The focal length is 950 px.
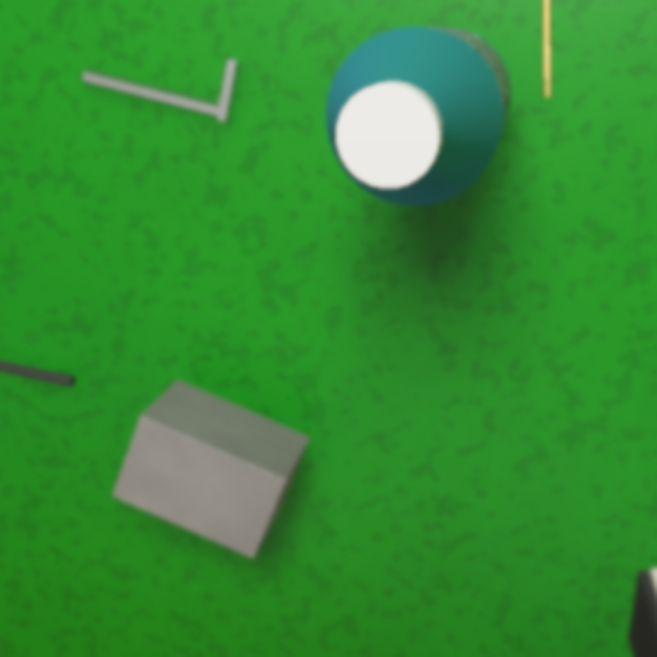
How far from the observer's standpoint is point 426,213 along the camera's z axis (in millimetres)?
475

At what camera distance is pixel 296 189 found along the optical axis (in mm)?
485

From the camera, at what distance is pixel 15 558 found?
590 millimetres

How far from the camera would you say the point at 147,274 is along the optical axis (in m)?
0.517

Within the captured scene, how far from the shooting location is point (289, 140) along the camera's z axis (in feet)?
1.570

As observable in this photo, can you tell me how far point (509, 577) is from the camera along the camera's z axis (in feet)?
1.727

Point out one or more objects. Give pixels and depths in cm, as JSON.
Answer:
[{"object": "hex key", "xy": [174, 96], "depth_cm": 47.7}, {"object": "block", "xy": [211, 467], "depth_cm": 48.4}, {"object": "bottle", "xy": [409, 123], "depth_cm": 27.2}]

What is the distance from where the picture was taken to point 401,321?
0.495 metres

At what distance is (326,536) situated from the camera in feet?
1.779
